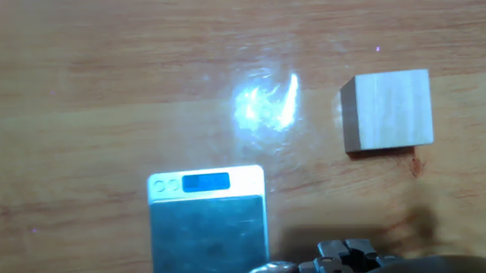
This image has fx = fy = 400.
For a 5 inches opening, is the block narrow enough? yep
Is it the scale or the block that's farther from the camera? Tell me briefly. The farther one is the scale.
